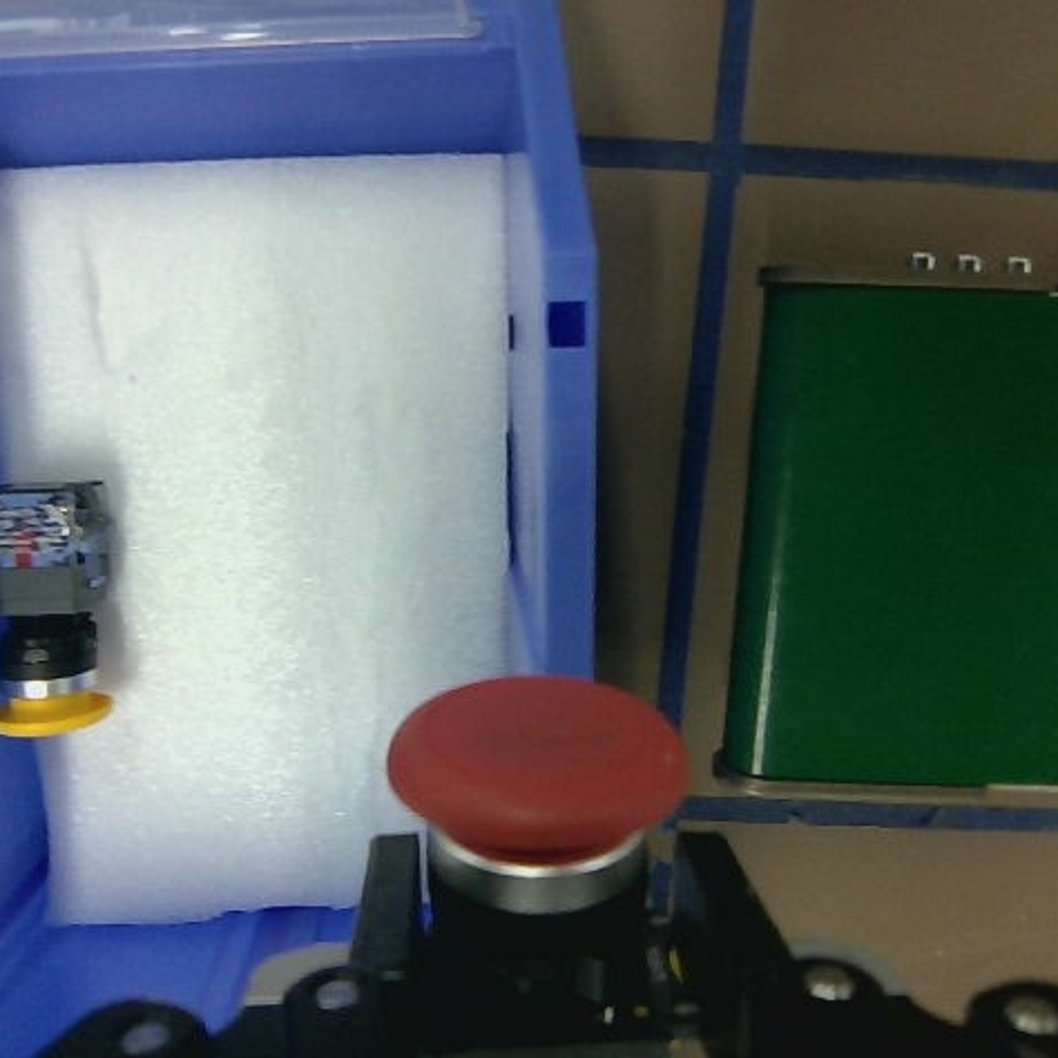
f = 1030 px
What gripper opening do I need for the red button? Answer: About 1.7 inches.
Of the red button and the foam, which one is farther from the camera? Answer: The foam, it's more distant.
